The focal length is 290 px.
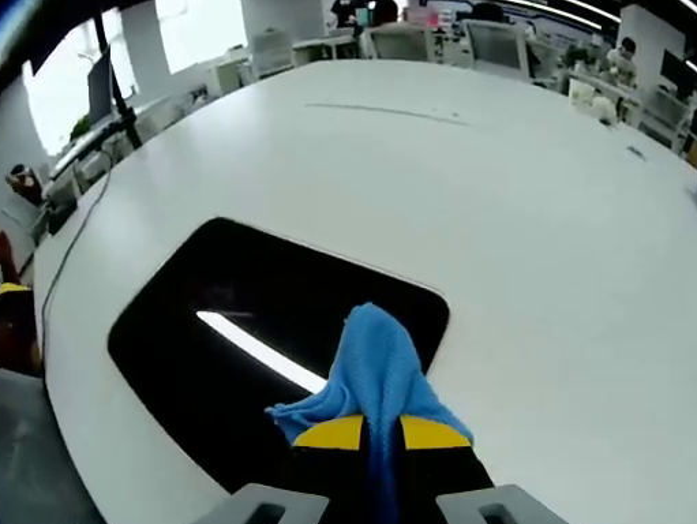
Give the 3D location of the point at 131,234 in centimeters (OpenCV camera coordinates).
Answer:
(-25.7, -4.0, 27.2)

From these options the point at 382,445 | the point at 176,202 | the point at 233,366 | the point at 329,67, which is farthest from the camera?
the point at 329,67

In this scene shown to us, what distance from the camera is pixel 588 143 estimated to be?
1.099 ft

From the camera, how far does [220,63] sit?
326.7 cm

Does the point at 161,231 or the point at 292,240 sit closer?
the point at 292,240

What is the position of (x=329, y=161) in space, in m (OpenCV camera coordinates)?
(-0.021, -0.108, 0.298)

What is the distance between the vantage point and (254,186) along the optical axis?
284mm

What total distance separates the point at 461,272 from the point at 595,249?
13.6 centimetres

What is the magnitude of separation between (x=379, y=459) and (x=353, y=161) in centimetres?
27.1

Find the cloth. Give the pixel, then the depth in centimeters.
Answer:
(371,365), 11.6 centimeters

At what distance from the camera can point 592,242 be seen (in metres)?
0.185

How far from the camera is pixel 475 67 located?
1413mm

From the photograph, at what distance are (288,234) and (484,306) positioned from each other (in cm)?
15.1

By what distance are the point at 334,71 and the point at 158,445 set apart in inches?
36.11

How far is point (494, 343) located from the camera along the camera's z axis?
0.142 metres

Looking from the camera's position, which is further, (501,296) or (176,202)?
(176,202)

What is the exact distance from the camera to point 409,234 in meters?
0.207

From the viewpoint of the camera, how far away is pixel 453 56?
1847 millimetres
